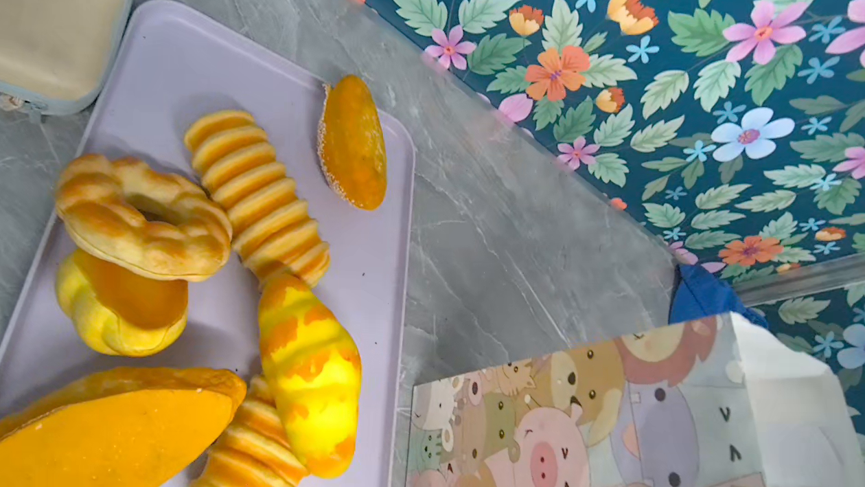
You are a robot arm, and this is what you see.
To bring the big orange bun near (95, 442) to the ridged loaf, should the robot move it toward the left or the right side of the image? right
On the screen, which way vertically is the big orange bun near (95, 442) from the ridged loaf? Up or down? down
Where is the oval bun near (353, 143) relative to the big orange bun near (95, 442) in the image, left or right? right
Would the oval bun near (353, 143) be narrow enough to fit between fingers spread 2 cm apart? True or false? false
The big orange bun near (95, 442) is the goal: which vertical direction on screen gets the oval bun near (353, 143) there? down
Camera-relative depth: does the big orange bun near (95, 442) move closer or farther to get to the oval bun near (353, 143)? farther
